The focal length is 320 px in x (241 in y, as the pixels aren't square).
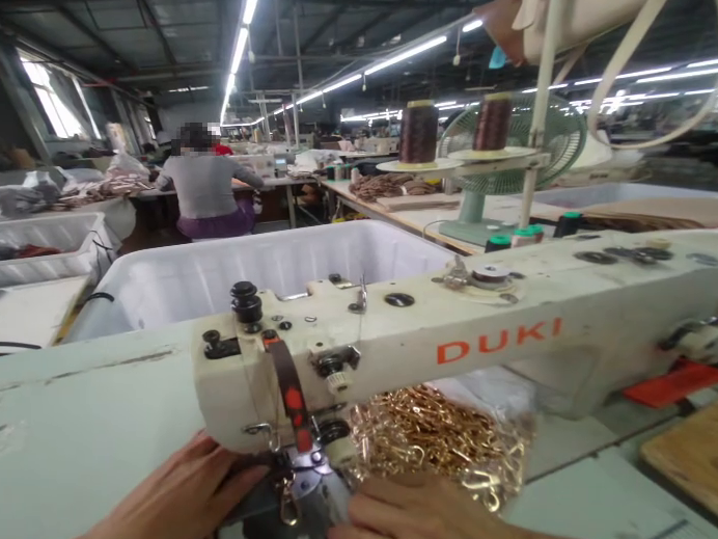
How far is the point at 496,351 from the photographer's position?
10.15 inches

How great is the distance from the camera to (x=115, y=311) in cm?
71.9

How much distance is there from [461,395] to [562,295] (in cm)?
17.5

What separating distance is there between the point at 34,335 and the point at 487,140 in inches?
36.06

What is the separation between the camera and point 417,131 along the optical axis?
0.45 meters

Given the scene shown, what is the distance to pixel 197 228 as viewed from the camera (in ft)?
5.46

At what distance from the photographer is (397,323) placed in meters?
0.23

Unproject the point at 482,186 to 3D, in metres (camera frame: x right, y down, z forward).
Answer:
(0.347, -0.319, 0.953)

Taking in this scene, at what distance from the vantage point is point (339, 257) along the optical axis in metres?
1.32

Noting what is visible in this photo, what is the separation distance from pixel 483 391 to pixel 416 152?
1.320 feet

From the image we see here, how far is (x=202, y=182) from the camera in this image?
4.853 feet

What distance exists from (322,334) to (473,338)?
0.353ft

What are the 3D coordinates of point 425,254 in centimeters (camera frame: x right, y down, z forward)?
(21.4, -7.3, 111.8)

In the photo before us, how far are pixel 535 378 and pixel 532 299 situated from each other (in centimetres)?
17.8

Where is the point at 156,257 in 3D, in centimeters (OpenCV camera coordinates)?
(-69.2, -5.1, 100.5)

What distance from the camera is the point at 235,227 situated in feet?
5.89

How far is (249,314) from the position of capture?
0.694 feet
